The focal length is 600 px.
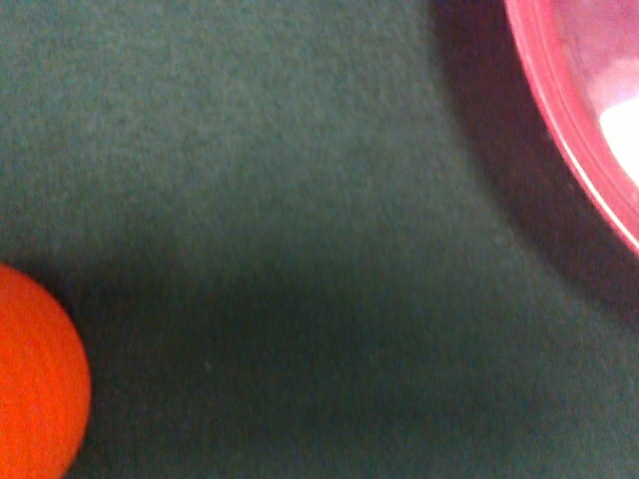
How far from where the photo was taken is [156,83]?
0.138 m

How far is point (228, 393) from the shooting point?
138mm

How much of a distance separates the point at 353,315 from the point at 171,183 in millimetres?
51

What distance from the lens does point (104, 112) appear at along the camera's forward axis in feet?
0.453

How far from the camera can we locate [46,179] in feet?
0.453

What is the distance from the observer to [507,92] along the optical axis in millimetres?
137

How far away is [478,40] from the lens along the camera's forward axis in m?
0.137

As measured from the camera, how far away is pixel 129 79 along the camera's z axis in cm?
13.8

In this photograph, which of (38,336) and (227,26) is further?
(227,26)

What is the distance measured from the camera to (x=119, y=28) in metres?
0.138

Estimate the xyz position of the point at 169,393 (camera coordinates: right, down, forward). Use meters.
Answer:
(-0.034, 0.035, 0.138)

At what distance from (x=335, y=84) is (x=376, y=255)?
4.0 centimetres

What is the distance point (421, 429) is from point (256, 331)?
4.3 centimetres

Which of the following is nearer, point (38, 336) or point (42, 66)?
point (38, 336)

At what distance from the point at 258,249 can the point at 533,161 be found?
0.213 ft

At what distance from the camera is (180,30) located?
13.8 cm

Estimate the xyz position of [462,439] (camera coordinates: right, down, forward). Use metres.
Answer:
(0.032, 0.045, 0.137)

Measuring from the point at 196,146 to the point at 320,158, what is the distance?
1.12 inches

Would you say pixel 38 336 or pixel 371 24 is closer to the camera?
pixel 38 336

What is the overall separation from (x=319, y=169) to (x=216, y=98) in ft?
0.093

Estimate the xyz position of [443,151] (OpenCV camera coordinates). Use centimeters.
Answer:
(2.8, -2.0, 13.7)
